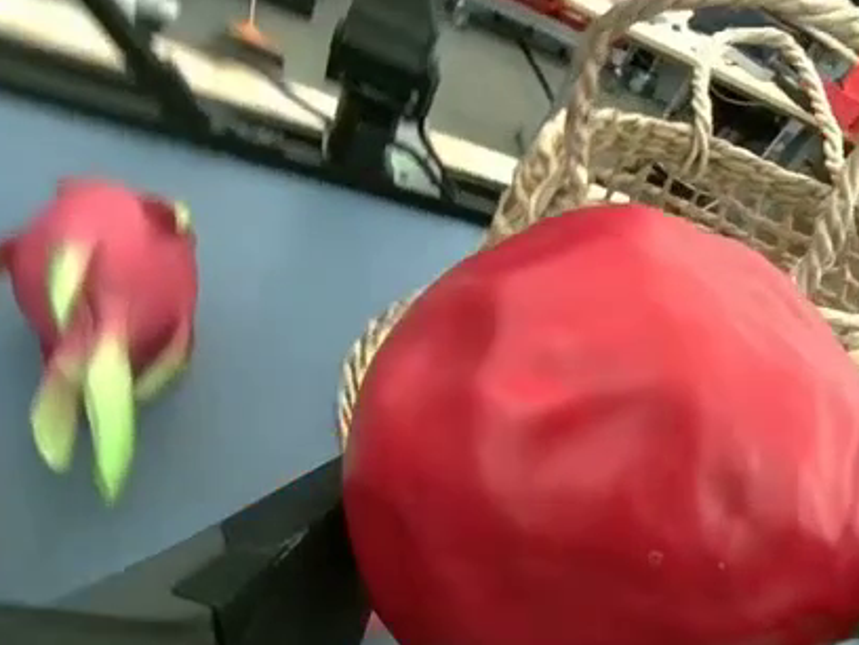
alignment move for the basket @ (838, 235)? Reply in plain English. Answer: It needs 10.1 centimeters right and 0.7 centimeters up.
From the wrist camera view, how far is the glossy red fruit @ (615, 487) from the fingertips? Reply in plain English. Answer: It measures 5.1 centimeters.
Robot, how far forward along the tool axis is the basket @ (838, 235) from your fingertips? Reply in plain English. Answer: About 15.0 centimeters.
